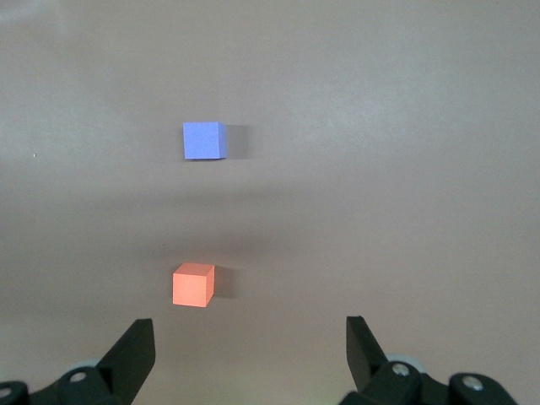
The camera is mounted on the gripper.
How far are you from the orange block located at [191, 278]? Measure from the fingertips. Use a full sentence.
Distance from the claw tips to the orange block located at [191, 278] is estimated at 450 mm.

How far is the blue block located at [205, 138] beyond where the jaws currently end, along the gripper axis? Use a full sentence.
Depth-wise, along the approach, the blue block located at [205, 138] lies in front of the fingers by 392 mm.

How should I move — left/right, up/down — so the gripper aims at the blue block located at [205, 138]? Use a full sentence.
The end effector points straight at the blue block located at [205, 138] after shifting 95 mm left and 123 mm up.

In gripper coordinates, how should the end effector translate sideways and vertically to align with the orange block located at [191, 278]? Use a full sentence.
To line the gripper up with the orange block located at [191, 278] in its own frame, it should move 129 mm left and 124 mm down.

